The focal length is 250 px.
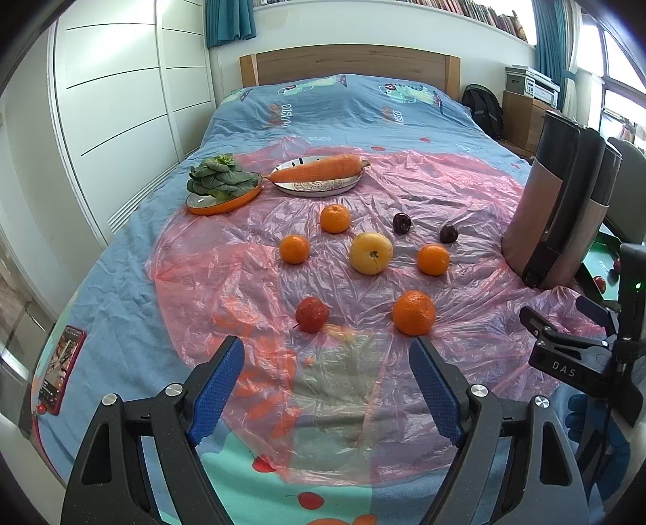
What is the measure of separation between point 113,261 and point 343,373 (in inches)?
18.54

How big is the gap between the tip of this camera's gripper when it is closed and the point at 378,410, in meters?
0.101

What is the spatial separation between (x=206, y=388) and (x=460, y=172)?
64.0 centimetres

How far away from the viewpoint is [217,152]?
741mm

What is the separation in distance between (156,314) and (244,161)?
44.9 centimetres

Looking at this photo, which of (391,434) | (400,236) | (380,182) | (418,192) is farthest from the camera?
(380,182)

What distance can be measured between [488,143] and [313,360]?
3.825 feet

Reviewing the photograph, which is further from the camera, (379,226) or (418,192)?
(418,192)

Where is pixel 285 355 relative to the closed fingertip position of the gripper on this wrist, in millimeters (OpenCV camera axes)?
(-35, 42, 88)

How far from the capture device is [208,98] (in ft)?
4.372

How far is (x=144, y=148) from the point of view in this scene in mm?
827

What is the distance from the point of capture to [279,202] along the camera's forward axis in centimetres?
41.7

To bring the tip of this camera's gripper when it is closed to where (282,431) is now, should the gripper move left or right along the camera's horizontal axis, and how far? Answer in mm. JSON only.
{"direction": "left", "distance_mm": 33}

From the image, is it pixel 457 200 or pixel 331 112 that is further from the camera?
pixel 331 112

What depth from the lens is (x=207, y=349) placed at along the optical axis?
21.3cm

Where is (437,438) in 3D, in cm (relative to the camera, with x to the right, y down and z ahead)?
(9.0, 13.2, 14.9)

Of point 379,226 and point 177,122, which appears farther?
point 177,122

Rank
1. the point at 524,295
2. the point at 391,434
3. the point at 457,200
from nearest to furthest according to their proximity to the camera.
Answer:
the point at 391,434
the point at 524,295
the point at 457,200

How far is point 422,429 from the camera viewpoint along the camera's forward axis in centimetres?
15.7

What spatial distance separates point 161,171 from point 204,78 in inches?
35.23

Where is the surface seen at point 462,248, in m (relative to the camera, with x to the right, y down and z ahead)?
(0.194, -0.034, 0.308)

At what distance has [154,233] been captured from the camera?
39.0cm

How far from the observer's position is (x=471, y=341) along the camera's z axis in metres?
0.210

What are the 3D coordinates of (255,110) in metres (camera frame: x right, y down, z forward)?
(-0.329, -0.780, 0.976)

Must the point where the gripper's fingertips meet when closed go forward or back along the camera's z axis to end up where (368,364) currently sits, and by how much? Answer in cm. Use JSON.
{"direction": "forward", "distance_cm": 8.0}

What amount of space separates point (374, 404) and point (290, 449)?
0.079m

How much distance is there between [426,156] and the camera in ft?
1.812
